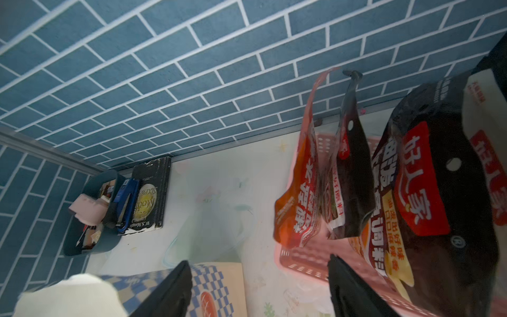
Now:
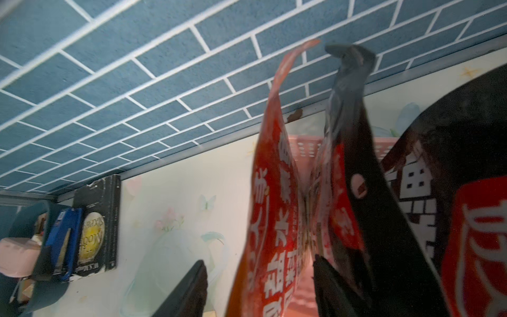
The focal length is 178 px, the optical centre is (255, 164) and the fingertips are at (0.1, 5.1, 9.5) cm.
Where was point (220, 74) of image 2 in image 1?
[267, 86]
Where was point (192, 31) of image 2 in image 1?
[257, 56]
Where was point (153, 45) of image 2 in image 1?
[230, 63]
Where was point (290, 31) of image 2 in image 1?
[319, 61]
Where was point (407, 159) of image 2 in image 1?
[388, 140]
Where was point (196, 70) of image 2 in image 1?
[252, 81]
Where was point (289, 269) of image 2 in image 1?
[309, 215]
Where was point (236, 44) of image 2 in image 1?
[282, 67]
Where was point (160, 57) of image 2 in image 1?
[232, 71]
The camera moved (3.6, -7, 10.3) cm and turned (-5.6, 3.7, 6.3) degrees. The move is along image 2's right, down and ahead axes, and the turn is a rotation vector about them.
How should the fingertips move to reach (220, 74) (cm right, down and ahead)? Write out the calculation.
Match in image 1: (267, 86)
Lens distortion: small
With the camera's turn undone = (267, 86) rotated by (5.6, -3.7, -6.3) degrees = (246, 64)
Disparity in x = 246 − 220 = 26 px
Pixels from centre = 246 − 255 = -9 px
Depth = (focal length × move right − pixels from centre × move ahead) ÷ disparity = (178 × 3.6 − (-9) × 10.3) ÷ 26 = (640.8 − (-92.7)) ÷ 26 = 733.5 ÷ 26 = 28.2 cm
Right of the camera ≈ -5.6 cm
Down from the camera ≈ -13.2 cm
From the fingertips = (right, down, depth) − fingertips = (-5.6, -13.2, 28.2) − (0.1, 5.1, 9.5) = (-5.7, -18.3, 18.7) cm
Is that point where the fingertips would close? no
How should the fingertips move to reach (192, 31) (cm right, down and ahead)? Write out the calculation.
Match in image 1: (257, 56)
Lens distortion: small
With the camera's turn undone = (257, 56) rotated by (5.6, -3.7, -6.3) degrees = (232, 31)
Disparity in x = 232 − 192 = 40 px
Pixels from centre = 232 − 255 = -23 px
Depth = (focal length × move right − pixels from centre × move ahead) ÷ disparity = (178 × 3.6 − (-23) × 10.3) ÷ 40 = (640.8 − (-236.9)) ÷ 40 = 877.7 ÷ 40 = 21.9 cm
Right of the camera ≈ -7.8 cm
Down from the camera ≈ -15.3 cm
From the fingertips = (right, down, depth) − fingertips = (-7.8, -15.3, 21.9) − (0.1, 5.1, 9.5) = (-7.9, -20.4, 12.4) cm
Is that point where the fingertips would close? no
